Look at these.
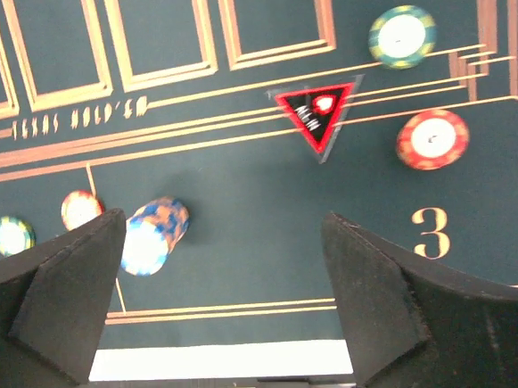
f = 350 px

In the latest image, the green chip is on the right.
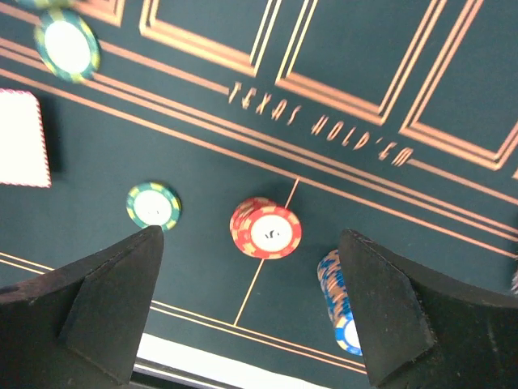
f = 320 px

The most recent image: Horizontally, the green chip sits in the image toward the left.
